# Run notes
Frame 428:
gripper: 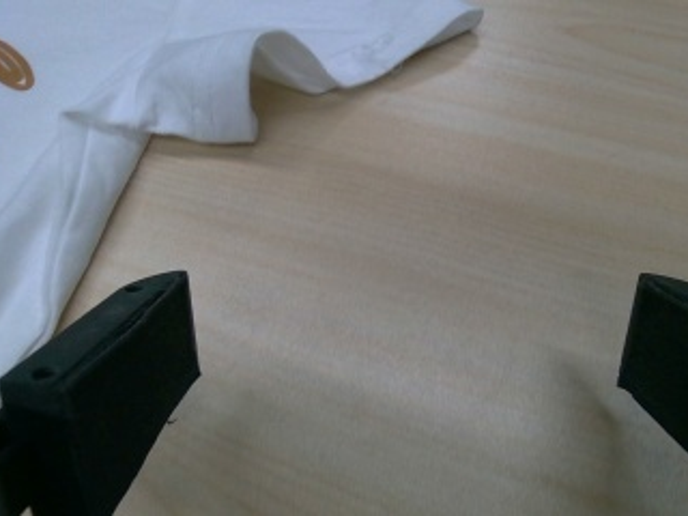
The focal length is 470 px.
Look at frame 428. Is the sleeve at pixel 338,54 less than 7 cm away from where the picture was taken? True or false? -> false
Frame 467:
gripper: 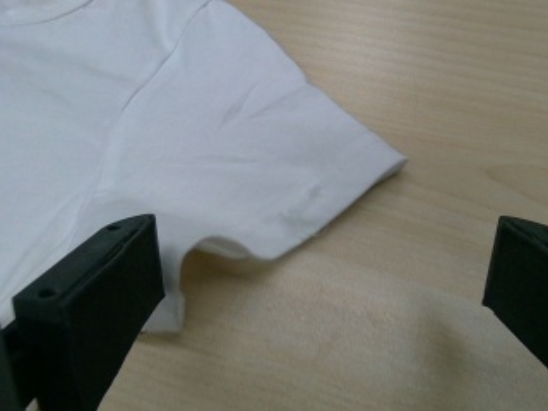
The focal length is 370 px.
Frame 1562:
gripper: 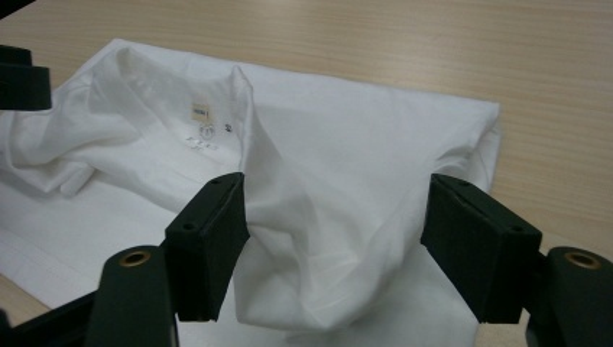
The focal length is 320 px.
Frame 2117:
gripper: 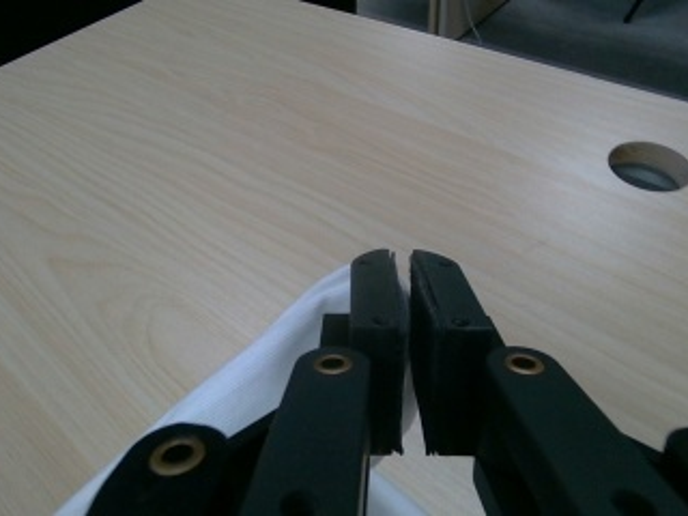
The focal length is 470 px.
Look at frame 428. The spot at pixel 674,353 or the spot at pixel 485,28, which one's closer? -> spot at pixel 674,353
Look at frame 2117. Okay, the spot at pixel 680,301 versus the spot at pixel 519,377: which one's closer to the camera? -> spot at pixel 519,377
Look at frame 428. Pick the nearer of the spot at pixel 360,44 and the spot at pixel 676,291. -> spot at pixel 676,291
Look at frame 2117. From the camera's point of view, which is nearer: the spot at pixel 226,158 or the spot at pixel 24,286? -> spot at pixel 24,286
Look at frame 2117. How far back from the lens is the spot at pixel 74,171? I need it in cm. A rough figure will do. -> 35
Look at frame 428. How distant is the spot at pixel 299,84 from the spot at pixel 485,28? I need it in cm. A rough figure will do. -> 8
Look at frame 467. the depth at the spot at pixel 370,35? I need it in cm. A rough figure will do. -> 19
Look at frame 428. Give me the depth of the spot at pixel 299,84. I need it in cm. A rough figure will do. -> 16
